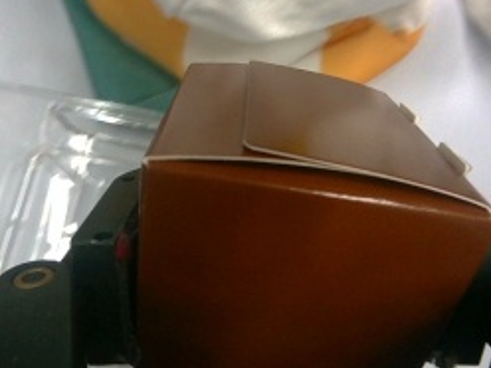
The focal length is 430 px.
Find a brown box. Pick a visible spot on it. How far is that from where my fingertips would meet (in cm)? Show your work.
Where the fingertips would meet: pixel (266, 214), depth ≈ 11.4 cm
Brown box: pixel (317, 226), depth ≈ 6.7 cm
Forward = object depth − fingertip depth = 6.7 − 11.4 = -4.7 cm
Right of the fingertips ≈ 0.4 cm
Down from the fingertips ≈ -0.1 cm
Straight-line distance = √(forward² + right² + down²) = √((-4.7)² + 0.4² + (-0.1)²) = 4.7 cm
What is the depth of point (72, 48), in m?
0.243
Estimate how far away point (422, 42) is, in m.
0.248
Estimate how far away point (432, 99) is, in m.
0.240
